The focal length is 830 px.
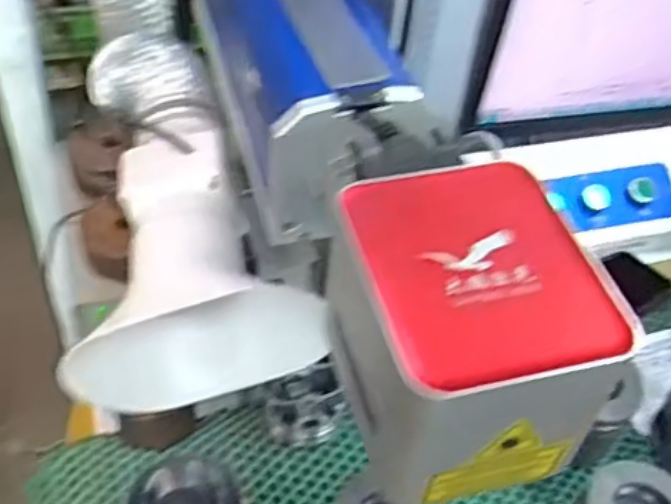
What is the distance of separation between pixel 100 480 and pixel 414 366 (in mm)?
470

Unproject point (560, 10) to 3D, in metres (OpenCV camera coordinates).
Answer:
(0.368, -0.396, 1.363)

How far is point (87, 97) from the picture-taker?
0.859 m

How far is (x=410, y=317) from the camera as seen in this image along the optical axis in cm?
34.0

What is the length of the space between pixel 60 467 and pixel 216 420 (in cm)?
13.9

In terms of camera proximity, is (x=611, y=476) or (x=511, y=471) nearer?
(x=511, y=471)

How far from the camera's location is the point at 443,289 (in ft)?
1.157

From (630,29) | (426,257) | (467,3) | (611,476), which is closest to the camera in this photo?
(426,257)

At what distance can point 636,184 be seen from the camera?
3.162 ft

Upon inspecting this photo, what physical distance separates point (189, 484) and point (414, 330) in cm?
36.6

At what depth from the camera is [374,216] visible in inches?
14.37

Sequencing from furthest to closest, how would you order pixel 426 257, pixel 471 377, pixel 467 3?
pixel 467 3 > pixel 426 257 > pixel 471 377

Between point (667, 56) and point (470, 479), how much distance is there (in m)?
1.043

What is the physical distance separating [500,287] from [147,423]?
477 millimetres

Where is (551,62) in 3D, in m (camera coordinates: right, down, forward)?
(0.370, -0.326, 1.425)

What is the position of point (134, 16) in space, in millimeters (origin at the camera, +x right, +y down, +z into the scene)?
(-214, -251, 872)

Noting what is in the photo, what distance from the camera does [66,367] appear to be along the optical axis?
0.559 m

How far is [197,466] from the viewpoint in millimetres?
649

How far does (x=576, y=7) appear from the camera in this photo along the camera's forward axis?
133.0 cm

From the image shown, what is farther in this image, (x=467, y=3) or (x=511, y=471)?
(x=467, y=3)

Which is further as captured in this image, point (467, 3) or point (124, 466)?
point (124, 466)

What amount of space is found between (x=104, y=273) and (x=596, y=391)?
1.557ft

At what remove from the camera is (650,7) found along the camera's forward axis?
3.979 feet
